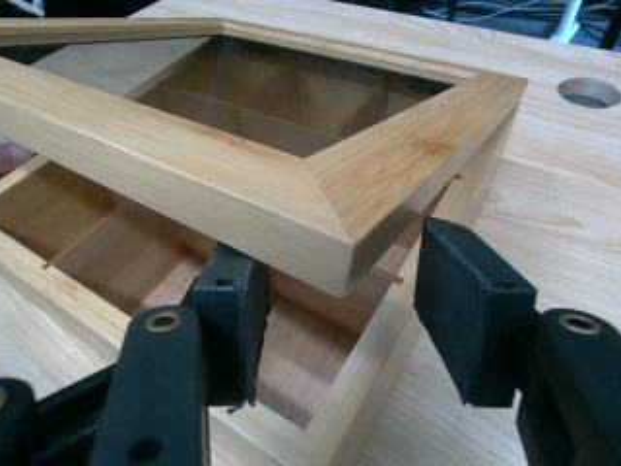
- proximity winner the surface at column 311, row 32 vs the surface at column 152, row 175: surface at column 152, row 175
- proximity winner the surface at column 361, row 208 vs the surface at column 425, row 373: surface at column 361, row 208
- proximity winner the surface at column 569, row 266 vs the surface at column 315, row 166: surface at column 315, row 166
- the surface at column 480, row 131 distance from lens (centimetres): 17.2
